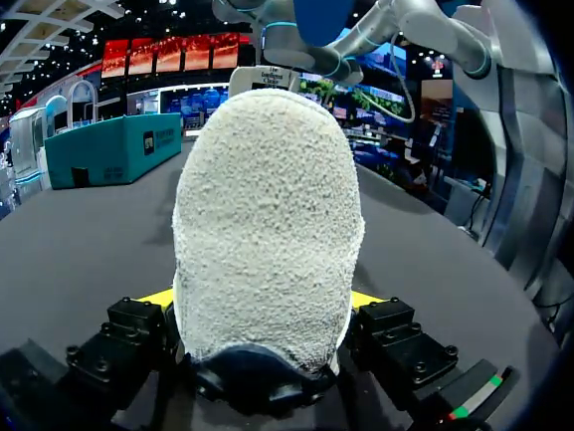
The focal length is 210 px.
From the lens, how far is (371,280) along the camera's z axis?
6.82 inches

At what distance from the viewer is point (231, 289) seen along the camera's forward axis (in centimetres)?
5.2

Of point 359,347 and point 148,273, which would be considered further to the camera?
point 148,273

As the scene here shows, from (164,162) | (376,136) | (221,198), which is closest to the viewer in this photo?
(221,198)

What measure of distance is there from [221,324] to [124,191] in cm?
38.5

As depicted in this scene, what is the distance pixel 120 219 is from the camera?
0.220m

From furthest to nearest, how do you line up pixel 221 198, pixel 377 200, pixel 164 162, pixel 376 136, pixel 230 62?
pixel 230 62
pixel 376 136
pixel 164 162
pixel 377 200
pixel 221 198

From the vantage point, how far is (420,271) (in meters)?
0.185

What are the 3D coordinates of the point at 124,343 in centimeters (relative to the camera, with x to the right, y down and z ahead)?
(-5.0, 4.1, 4.2)

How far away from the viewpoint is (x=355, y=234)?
61mm

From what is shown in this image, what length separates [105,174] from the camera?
31.4 cm

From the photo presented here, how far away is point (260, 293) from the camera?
0.052m

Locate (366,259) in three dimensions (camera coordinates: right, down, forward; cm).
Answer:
(8.2, 4.4, 20.2)

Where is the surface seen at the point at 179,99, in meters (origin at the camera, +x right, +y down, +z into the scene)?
(-2.751, -3.073, 4.379)

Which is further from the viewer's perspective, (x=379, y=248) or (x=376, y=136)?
(x=376, y=136)

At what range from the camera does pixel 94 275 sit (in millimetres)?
126

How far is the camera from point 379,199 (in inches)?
14.54

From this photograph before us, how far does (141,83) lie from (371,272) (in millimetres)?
6351

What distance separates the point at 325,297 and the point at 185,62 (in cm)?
605.7

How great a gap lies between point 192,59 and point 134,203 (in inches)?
228.03

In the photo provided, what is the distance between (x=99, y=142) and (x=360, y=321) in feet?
1.619

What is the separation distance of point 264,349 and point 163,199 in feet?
1.013

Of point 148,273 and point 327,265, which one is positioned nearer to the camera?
point 327,265
